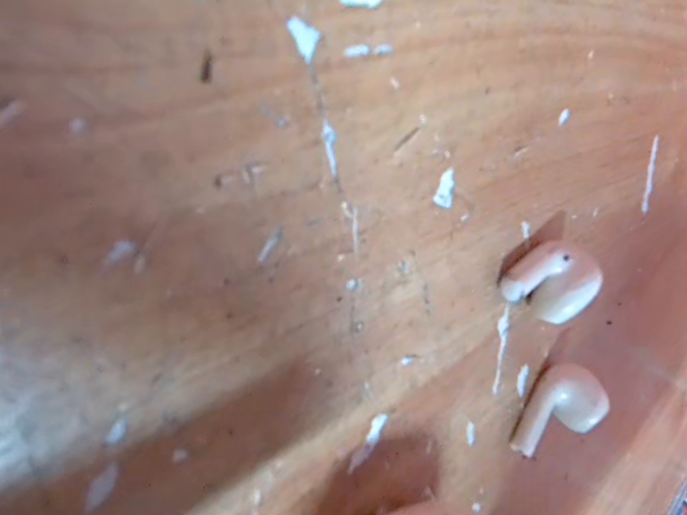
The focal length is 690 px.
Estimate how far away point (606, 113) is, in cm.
17.7
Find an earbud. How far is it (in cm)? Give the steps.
Position in the image: (556, 270)
Opposite edges: (531, 304), (584, 251)
Size in pixels = sqrt((584 - 531)**2 + (304 - 251)**2) = 75 px
Real size ~ 1.7 cm
Depth = focal length * real size / size in pixels = 690 * 1.7 / 75 = 15.6 cm
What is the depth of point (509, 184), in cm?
14.1
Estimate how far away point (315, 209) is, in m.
0.093
